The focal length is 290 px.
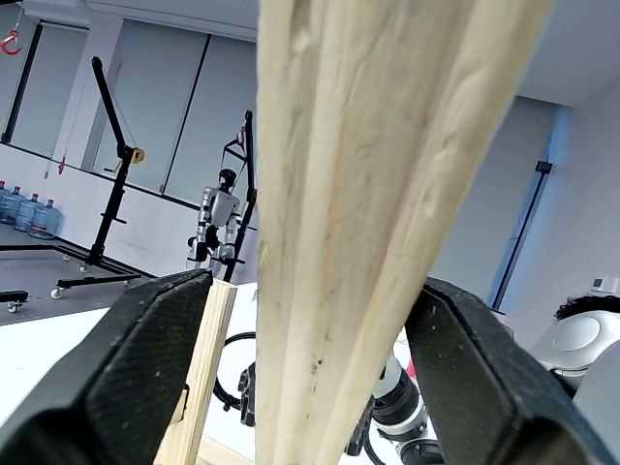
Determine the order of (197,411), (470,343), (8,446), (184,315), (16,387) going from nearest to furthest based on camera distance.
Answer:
(8,446) < (470,343) < (184,315) < (197,411) < (16,387)

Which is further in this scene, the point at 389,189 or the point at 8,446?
the point at 389,189

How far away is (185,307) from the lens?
0.265 ft

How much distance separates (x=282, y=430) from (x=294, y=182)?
0.085 m

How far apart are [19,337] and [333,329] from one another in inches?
24.04

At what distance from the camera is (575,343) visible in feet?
0.837

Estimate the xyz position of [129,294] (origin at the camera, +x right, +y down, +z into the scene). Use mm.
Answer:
(-43, 10, 71)

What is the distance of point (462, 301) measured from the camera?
0.070m

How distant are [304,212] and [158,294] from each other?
4.0 cm

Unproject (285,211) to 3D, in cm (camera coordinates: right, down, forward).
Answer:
(-0.6, -1.0, 7.2)

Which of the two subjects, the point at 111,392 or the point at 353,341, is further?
the point at 353,341

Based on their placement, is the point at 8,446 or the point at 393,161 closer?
the point at 8,446

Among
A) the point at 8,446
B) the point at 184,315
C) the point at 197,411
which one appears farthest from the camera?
the point at 197,411

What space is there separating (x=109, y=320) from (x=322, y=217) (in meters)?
0.051

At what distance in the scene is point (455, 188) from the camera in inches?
2.41

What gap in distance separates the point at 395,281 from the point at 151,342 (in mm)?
57

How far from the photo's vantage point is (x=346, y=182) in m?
0.064

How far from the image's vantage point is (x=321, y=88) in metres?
0.059

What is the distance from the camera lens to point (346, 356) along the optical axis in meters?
0.082

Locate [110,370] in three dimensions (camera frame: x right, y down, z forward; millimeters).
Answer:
(-35, 21, 52)

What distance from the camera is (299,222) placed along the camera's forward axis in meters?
0.071

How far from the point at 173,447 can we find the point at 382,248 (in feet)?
0.813

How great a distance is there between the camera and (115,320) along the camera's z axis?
2.45 inches
